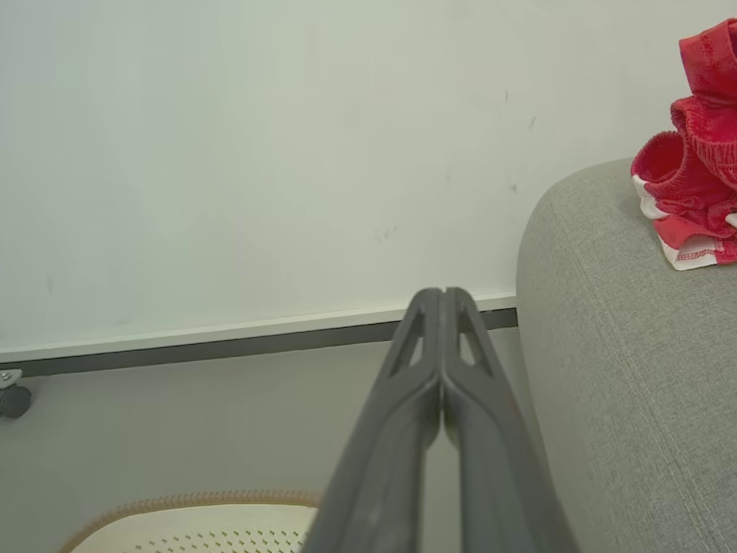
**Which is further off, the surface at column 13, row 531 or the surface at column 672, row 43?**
The surface at column 13, row 531.

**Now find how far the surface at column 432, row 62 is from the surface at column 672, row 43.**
12.0 inches.

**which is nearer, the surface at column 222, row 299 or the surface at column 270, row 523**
The surface at column 270, row 523.

